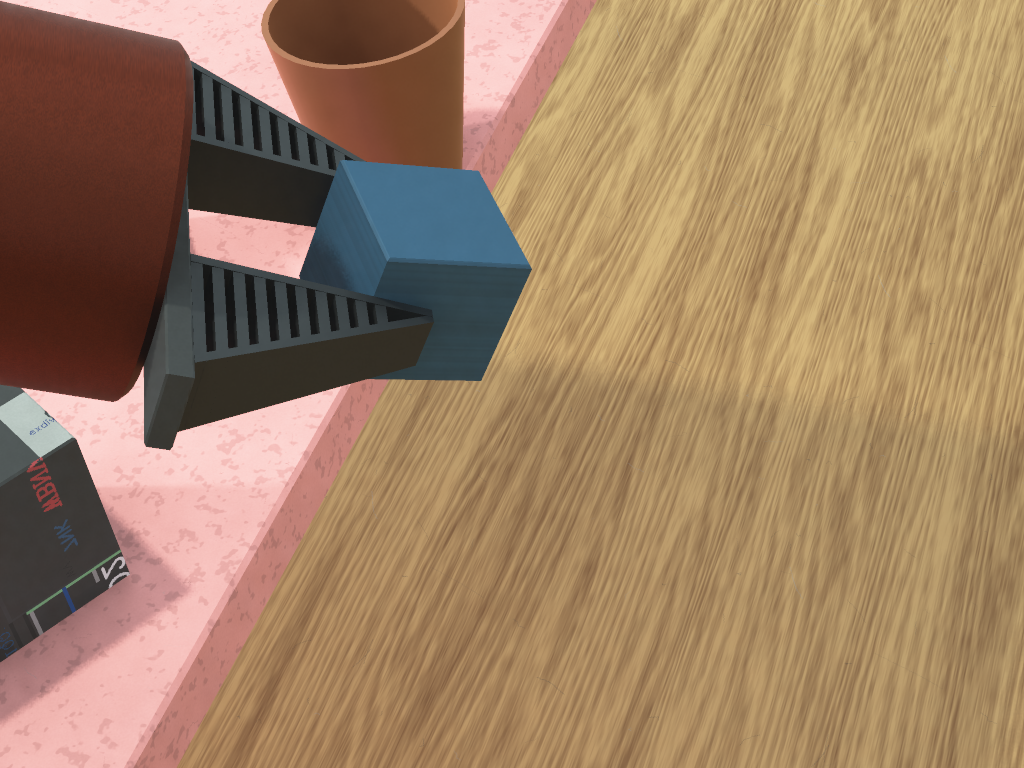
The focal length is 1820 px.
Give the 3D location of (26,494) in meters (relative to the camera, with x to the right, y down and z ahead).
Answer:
(-0.165, 0.037, 0.616)

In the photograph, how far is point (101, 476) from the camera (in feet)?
2.323

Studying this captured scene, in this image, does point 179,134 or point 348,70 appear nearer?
point 179,134

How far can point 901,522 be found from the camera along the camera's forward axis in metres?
1.564

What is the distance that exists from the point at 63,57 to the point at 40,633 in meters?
0.321

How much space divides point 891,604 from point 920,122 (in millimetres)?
673

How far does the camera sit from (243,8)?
37.35 inches

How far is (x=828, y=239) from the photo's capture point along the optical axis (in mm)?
1846

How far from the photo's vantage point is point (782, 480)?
161.5 cm

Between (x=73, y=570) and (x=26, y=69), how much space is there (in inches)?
12.06

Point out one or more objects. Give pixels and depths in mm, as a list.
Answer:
- block (423,257): 415 mm

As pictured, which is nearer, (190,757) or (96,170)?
(96,170)

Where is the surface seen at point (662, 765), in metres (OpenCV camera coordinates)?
(0.117, 0.297, 1.414)

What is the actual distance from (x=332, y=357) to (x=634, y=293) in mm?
1430

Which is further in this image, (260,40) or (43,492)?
(260,40)

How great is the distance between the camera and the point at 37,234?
0.372 m

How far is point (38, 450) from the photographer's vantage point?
0.616 metres

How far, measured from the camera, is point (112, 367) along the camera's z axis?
39.4cm
